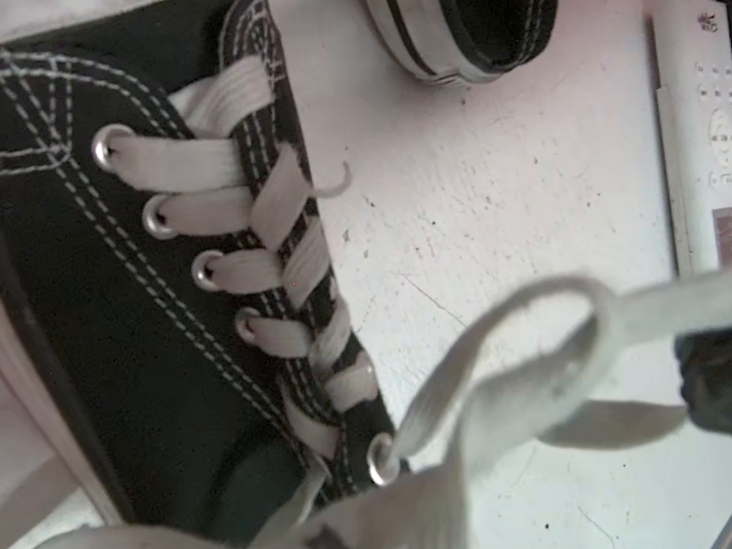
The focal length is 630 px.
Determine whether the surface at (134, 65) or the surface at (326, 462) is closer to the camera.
The surface at (134, 65).
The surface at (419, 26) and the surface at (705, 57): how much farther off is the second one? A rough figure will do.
13 cm.
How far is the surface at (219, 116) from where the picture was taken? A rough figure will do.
13 cm.
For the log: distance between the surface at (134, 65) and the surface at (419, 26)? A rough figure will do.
10 cm.
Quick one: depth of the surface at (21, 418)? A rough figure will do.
14 cm.
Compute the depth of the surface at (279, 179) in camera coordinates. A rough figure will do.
13 cm.
